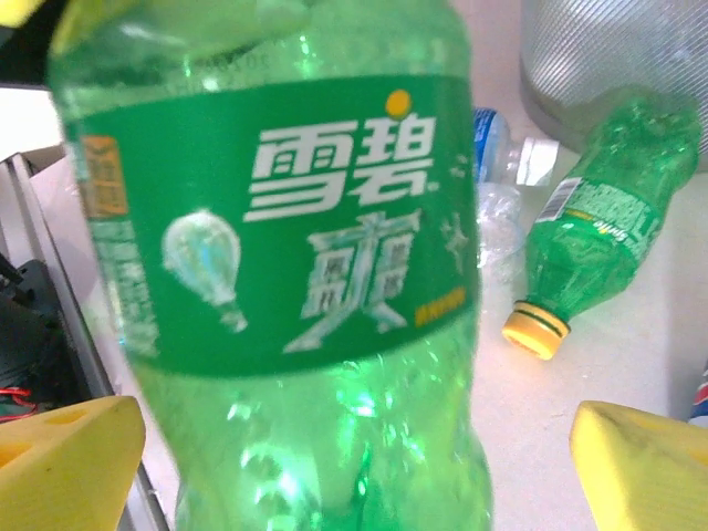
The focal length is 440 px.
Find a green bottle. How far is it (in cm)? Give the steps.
Position in the image: (595, 229)
Endpoints: (552, 194), (648, 250)
Span in the image = √((648 − 552)² + (250 − 194)²) = 111 px
Physical span ≈ 5.7 cm
Depth = focal length × physical span / span in the image = 440 × 5.7 / 111 = 22.6 cm
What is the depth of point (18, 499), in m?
0.062
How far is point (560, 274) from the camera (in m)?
0.234
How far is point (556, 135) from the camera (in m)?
0.331
